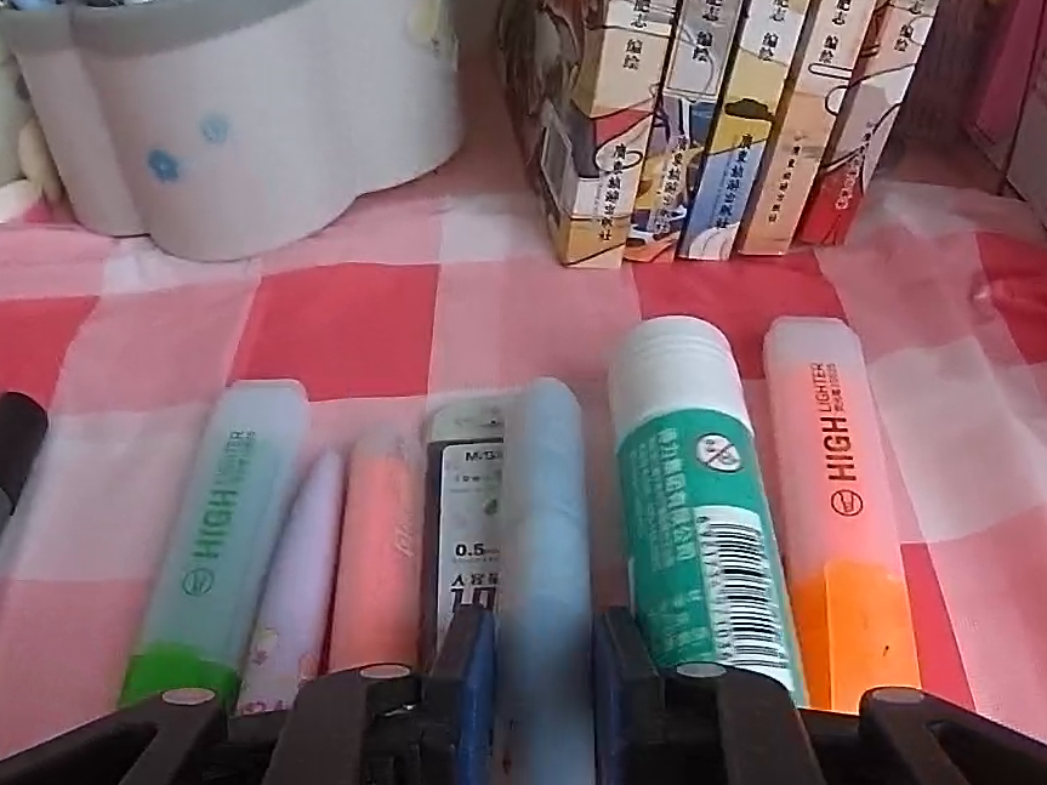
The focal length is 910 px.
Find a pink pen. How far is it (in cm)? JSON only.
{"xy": [379, 591], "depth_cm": 17.2}
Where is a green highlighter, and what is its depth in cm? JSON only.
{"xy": [203, 602], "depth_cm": 17.0}
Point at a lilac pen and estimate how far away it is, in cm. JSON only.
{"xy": [291, 624], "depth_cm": 16.7}
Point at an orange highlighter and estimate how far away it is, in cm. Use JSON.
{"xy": [837, 510], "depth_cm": 17.9}
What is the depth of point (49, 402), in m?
0.230
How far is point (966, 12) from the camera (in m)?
0.265
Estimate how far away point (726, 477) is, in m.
0.168
